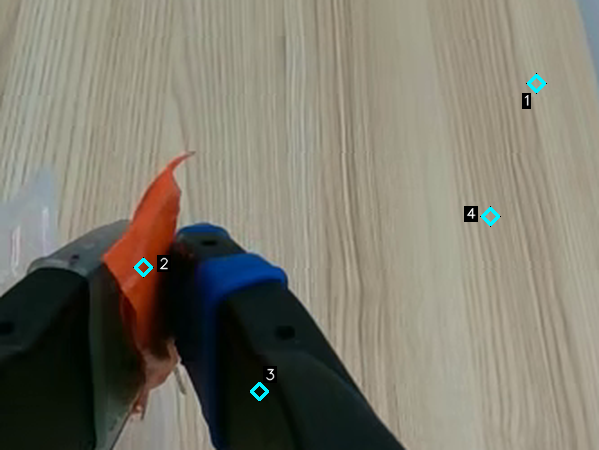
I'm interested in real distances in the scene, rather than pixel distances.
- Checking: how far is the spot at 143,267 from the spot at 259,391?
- About 0.034 m.
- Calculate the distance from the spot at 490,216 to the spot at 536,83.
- About 0.129 m.
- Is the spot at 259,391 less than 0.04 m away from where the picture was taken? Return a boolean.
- False
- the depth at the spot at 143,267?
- About 0.108 m.
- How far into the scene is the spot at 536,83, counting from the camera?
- About 0.498 m.
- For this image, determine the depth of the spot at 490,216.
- About 0.423 m.
